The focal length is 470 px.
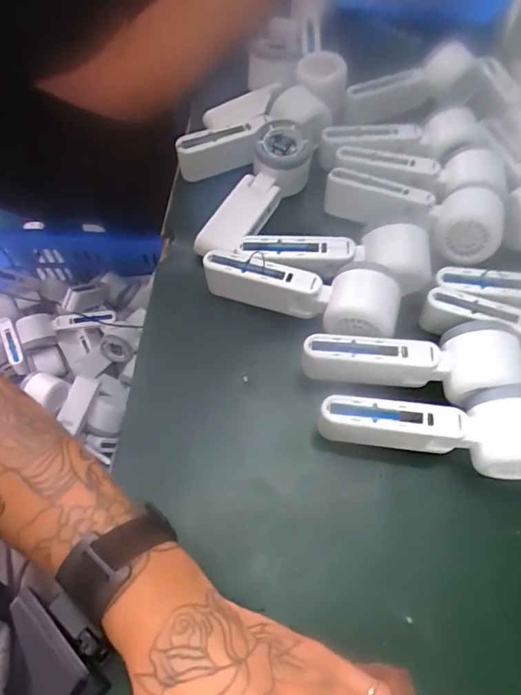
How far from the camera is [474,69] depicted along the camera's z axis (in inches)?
20.93

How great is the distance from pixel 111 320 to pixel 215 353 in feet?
1.412

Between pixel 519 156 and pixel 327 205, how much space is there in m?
0.196

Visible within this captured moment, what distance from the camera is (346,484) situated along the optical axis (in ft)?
1.166

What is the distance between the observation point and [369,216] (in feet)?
1.459

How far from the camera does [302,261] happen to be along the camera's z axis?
1.304 ft

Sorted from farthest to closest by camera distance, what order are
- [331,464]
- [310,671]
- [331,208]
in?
[331,208]
[331,464]
[310,671]

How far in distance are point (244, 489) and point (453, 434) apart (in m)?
0.156

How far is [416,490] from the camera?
346 mm

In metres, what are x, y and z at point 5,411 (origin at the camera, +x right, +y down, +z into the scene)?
(-0.164, 0.041, 0.302)

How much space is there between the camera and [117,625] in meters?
0.238

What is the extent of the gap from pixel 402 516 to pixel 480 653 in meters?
0.094

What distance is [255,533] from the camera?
0.339 metres

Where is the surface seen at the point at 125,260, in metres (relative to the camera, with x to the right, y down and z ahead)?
(-0.243, -0.156, 0.851)

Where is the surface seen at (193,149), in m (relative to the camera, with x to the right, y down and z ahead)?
(-0.063, -0.186, 0.443)

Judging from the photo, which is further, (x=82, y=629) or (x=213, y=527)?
(x=213, y=527)

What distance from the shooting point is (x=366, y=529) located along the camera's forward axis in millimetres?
339

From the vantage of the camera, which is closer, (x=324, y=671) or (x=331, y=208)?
(x=324, y=671)

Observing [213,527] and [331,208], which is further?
[331,208]

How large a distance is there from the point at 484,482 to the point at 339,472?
10.5 cm

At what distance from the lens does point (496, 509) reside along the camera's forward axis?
1.114ft

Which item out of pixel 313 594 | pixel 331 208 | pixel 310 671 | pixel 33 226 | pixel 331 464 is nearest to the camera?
pixel 310 671

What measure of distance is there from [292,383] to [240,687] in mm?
212
